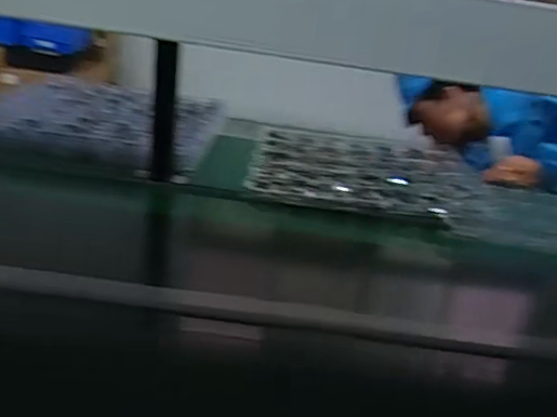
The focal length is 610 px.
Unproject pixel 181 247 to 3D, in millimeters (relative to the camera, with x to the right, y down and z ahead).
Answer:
(-226, 92, 1436)

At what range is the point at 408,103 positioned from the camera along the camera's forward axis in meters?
1.700

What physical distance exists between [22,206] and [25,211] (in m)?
0.011

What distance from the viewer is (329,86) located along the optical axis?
1.615m

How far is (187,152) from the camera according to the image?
4.231ft

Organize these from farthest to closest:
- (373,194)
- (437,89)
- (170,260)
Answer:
(437,89) → (170,260) → (373,194)

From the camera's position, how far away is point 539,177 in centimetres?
149.9

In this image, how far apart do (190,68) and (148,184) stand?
1.715 ft

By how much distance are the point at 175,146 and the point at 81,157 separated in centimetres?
20.4

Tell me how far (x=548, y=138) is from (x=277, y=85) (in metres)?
0.697

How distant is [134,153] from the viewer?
1288 mm

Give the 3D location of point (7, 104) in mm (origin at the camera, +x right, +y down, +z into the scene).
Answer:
(-648, -249, 1497)

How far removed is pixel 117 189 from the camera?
4.268ft

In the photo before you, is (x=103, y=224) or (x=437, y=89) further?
(x=437, y=89)

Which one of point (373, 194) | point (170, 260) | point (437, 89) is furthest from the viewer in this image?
point (437, 89)

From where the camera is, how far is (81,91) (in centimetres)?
166.4

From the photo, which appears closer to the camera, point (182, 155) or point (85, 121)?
point (182, 155)

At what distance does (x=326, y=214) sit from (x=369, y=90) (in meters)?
0.474

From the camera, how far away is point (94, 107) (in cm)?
156.6

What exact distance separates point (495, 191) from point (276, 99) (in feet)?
2.082

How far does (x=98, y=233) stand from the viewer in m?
1.324

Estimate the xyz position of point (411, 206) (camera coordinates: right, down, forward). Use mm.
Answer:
(264, -3, 1211)

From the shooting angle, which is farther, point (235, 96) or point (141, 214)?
point (235, 96)
